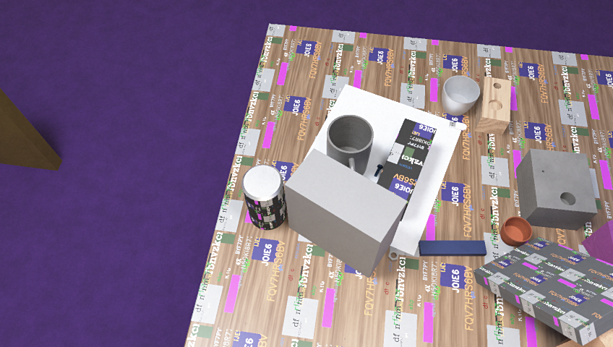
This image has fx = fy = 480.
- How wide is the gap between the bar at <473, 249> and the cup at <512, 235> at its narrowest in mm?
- 31 millimetres.
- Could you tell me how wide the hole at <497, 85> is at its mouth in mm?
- 15 millimetres.
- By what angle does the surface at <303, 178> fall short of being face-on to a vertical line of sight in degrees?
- 0 deg.
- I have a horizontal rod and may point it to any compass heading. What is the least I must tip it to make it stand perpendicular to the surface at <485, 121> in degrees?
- 2 deg.
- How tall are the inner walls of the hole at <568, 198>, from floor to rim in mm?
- 23 millimetres.
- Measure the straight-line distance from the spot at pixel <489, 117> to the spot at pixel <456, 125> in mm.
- 65 millimetres.
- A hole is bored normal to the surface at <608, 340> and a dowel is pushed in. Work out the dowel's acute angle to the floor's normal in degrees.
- 0 deg.
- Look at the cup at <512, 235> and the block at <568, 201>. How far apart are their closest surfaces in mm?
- 9 millimetres.
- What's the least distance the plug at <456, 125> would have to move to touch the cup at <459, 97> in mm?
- 17 millimetres.
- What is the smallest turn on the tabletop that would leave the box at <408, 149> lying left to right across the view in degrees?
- 66 deg.
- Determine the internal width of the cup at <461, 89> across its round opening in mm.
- 65 millimetres.
